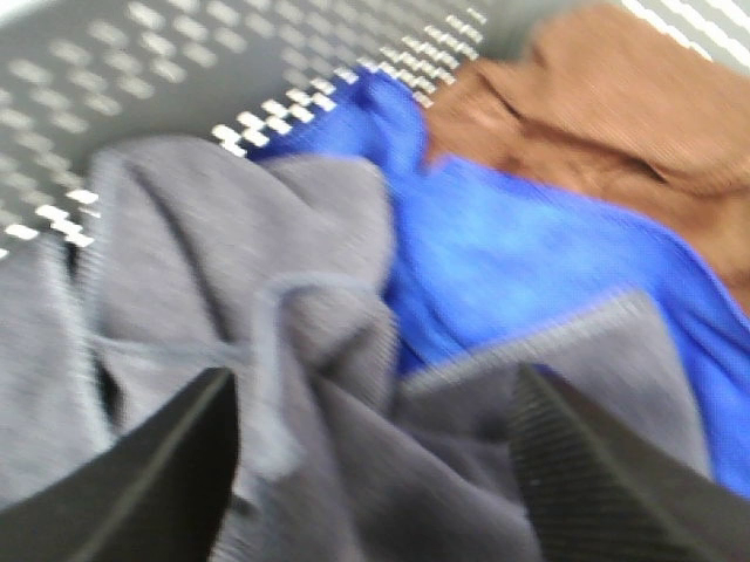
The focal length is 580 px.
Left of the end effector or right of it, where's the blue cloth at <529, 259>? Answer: It's right for the blue cloth at <529, 259>.
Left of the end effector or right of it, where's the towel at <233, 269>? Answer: It's left for the towel at <233, 269>.
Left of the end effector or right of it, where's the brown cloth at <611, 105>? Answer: It's right for the brown cloth at <611, 105>.
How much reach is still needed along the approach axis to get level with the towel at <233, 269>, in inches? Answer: Around 2.5 inches to go.
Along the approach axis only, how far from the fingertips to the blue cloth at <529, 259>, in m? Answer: Close to 0.096 meters.
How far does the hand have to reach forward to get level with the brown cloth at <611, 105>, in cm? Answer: 11.9 centimeters more.
